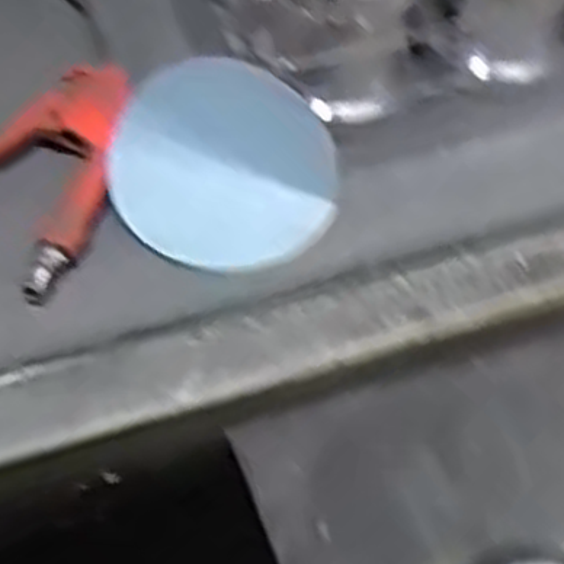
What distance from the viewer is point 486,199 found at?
58.9 centimetres

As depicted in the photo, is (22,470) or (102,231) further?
(102,231)

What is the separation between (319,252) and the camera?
0.571 meters

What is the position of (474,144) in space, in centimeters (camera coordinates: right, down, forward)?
(10.3, -7.3, 59.5)

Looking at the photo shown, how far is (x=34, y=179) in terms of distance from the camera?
0.615 metres

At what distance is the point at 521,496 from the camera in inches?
19.90

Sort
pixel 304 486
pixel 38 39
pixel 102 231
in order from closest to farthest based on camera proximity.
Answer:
pixel 304 486
pixel 102 231
pixel 38 39

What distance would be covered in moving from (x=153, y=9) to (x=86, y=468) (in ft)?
1.015

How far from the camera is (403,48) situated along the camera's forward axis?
1.926 ft

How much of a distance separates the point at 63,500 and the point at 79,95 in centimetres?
21.9

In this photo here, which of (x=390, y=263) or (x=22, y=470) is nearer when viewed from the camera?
(x=22, y=470)

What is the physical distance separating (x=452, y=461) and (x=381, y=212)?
14.0 centimetres

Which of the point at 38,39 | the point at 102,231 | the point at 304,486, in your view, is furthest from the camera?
the point at 38,39

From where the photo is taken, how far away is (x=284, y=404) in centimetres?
51.9

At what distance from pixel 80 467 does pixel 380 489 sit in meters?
0.137

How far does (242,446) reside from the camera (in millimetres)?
499

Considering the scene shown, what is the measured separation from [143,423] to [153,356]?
0.109 feet

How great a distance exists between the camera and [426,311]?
549 mm

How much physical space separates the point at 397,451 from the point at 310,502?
1.91 inches

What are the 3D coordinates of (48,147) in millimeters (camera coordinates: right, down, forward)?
(-124, -71, 606)

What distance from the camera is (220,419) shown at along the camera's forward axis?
0.516 meters

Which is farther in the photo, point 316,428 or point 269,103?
point 269,103

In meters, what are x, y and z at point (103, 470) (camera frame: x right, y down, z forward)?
(-0.083, 0.088, 0.522)
